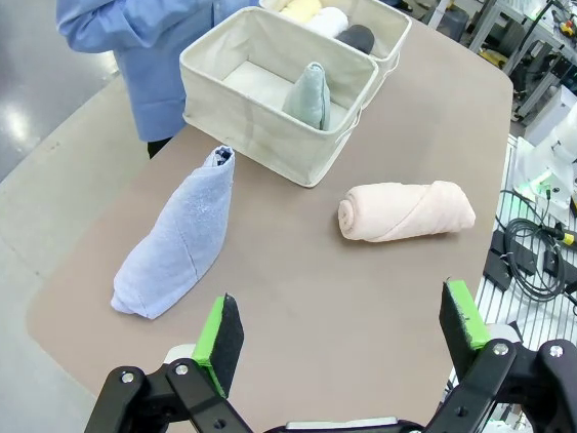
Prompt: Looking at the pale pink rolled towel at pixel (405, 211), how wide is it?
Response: roughly 85 millimeters

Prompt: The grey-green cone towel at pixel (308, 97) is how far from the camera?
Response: 558 millimeters or so.

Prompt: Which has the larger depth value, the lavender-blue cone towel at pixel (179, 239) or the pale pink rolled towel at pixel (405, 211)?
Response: I think the pale pink rolled towel.

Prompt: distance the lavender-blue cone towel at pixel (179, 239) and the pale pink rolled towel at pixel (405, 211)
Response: I'd say 332 millimeters.

